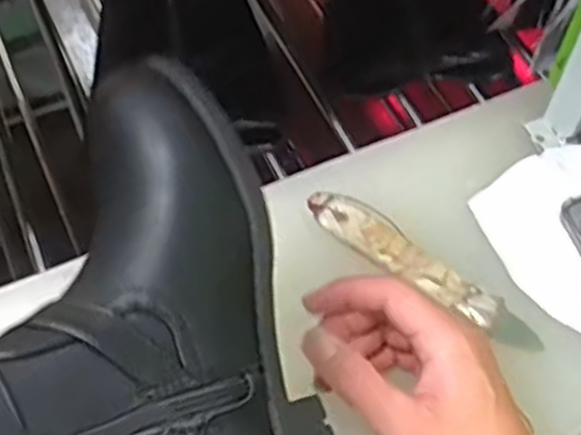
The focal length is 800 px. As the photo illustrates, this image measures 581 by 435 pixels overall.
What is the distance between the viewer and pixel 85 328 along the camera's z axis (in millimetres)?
289

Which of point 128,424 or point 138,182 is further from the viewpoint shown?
point 138,182

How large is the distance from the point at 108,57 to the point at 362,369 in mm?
384

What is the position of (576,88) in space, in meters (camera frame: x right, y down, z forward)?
(0.204, -0.092, 0.558)

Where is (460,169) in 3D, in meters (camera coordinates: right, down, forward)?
(0.123, -0.035, 0.570)

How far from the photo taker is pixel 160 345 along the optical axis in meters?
0.296

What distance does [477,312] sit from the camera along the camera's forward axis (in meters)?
0.501

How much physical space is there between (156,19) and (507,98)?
11.72 inches

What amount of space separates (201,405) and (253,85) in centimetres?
41.3

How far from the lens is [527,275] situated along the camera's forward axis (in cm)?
52.1

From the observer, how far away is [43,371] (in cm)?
27.7

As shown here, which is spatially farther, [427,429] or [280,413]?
[427,429]

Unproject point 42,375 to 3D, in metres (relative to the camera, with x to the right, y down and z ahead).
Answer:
(-0.084, 0.054, 0.277)

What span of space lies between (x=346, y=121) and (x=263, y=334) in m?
0.403

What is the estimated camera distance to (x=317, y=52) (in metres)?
0.708

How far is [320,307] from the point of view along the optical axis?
0.448m

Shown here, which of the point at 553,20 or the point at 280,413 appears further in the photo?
the point at 553,20

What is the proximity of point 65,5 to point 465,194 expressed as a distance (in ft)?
2.449

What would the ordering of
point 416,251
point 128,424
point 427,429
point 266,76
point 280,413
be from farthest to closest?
1. point 266,76
2. point 416,251
3. point 427,429
4. point 280,413
5. point 128,424

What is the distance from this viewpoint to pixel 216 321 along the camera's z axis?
0.323 metres

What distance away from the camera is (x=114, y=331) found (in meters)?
0.291

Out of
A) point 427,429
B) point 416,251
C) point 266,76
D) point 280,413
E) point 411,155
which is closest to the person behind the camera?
point 280,413

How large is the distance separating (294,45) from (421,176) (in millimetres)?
205
